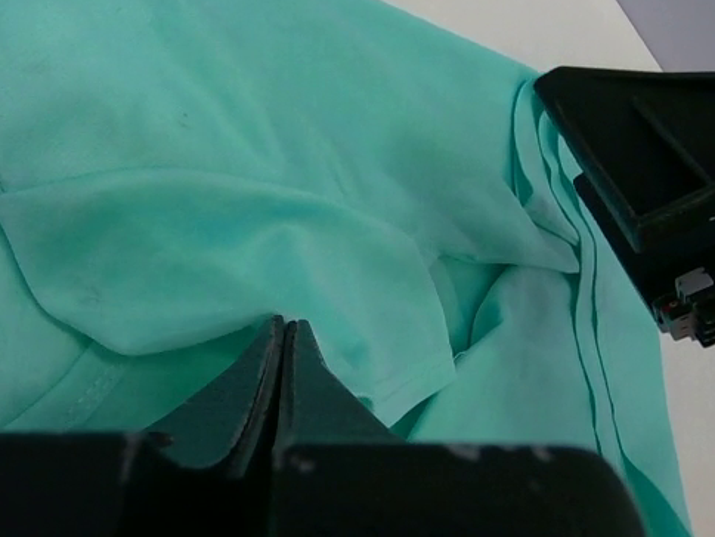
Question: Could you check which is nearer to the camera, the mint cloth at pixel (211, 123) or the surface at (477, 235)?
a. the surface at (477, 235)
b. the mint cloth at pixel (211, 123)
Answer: b

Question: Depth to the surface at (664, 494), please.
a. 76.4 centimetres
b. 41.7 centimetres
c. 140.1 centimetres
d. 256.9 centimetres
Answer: b

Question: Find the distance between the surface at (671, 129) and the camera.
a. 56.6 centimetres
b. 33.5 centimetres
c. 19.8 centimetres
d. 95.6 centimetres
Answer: c

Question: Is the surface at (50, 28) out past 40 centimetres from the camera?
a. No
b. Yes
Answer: a

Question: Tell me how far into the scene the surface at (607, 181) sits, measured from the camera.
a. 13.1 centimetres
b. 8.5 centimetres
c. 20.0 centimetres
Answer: c

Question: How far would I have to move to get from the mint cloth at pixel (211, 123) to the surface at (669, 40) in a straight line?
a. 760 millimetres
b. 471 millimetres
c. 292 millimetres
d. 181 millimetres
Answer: b

